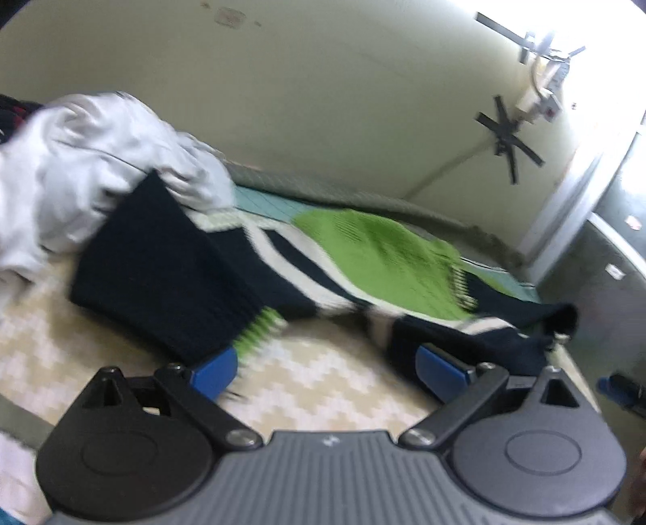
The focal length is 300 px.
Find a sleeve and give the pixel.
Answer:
(525,322)

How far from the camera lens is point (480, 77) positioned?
1.212 ft

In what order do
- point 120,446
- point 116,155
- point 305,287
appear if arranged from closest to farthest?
point 120,446 < point 116,155 < point 305,287

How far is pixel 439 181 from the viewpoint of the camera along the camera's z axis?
486mm

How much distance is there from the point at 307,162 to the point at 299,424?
361mm

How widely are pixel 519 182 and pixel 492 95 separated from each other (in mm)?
212

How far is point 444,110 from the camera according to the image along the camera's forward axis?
0.40m

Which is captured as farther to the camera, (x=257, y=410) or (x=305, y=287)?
(x=305, y=287)

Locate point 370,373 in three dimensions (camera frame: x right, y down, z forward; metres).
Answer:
(0.030, 0.067, 0.202)

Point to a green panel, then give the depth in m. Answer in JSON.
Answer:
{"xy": [380, 258], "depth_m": 0.327}

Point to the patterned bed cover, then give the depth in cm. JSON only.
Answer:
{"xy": [323, 387], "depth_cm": 17.7}

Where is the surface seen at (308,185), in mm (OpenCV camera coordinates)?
(-26, -124, 400)

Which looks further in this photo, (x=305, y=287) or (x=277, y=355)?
(x=305, y=287)

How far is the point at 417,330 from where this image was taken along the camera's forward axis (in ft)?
0.62

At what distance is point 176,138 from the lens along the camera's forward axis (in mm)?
256

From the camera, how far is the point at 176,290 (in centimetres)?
14.9

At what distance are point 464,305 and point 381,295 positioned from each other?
12.1 cm

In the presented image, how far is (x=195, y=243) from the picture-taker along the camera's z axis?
169 mm

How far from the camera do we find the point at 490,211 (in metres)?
0.56

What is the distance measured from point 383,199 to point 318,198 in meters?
0.11
